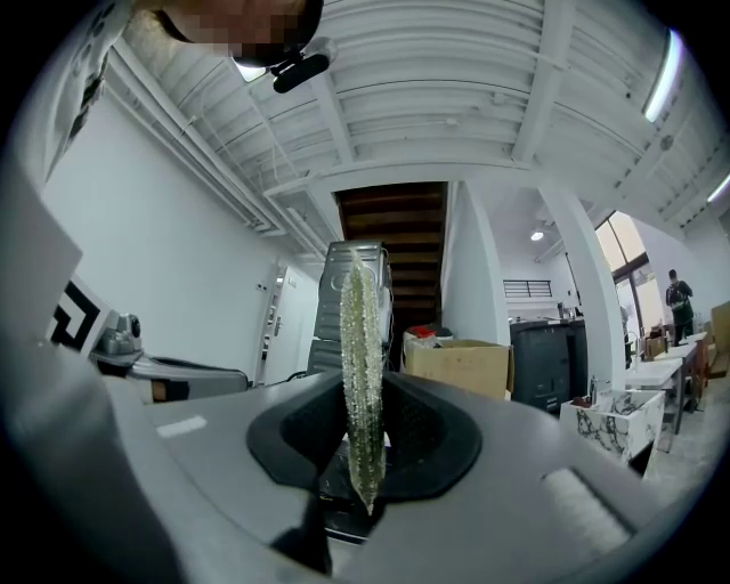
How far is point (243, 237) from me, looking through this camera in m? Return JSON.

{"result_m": 2.04}

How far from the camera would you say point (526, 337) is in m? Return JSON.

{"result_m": 0.92}

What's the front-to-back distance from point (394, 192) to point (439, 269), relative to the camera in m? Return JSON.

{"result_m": 0.43}

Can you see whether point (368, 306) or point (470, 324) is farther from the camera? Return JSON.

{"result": "point (470, 324)"}

